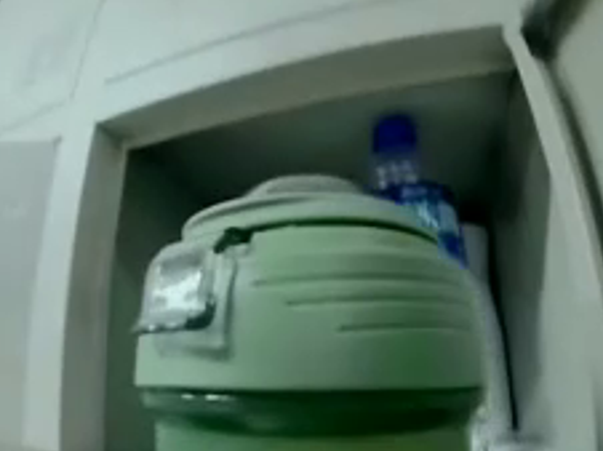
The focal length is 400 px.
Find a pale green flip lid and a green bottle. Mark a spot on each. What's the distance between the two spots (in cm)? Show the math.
Pale green flip lid: at (289, 289), depth ≈ 6.4 cm
Green bottle: at (313, 334), depth ≈ 6.3 cm
Offset across the image ≈ 0.8 cm
Depth offset = 6.4 − 6.3 = 0.1 cm
Distance = √(offset across the image² + depth offset²) = √(0.8² + 0.1²) = 0.8 cm
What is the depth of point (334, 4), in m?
0.20
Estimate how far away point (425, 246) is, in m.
0.07
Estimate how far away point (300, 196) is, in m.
0.07
